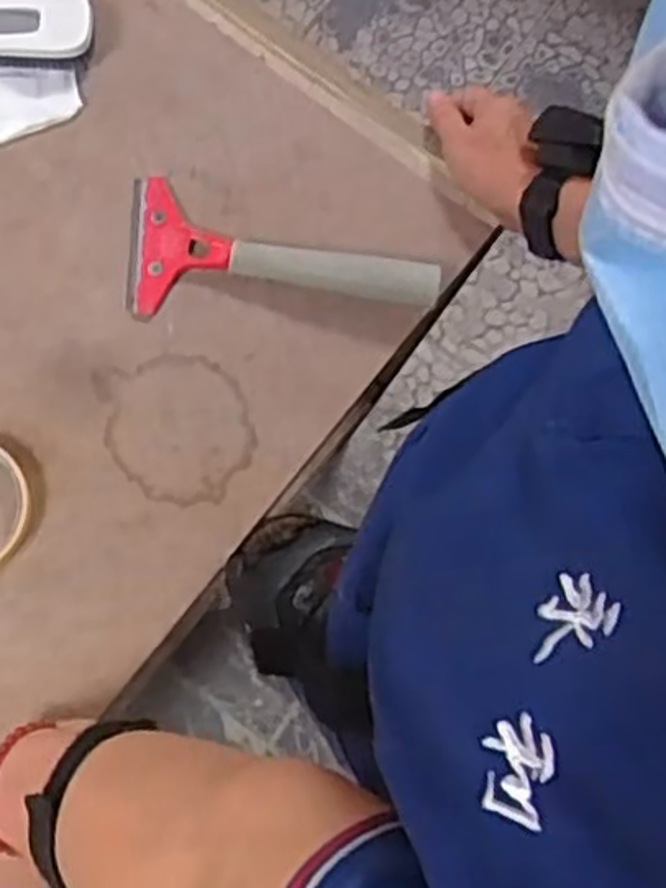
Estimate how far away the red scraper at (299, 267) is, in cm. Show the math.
Edge pixels: (130, 267), (440, 267)
Physical size: about 20.9 cm
Apparent size = 440 - 130 = 310 px
Focal length: about 980 px
Distance = focal length * physical size / apparent size = 980 * 20.9 / 310 = 66.1 cm
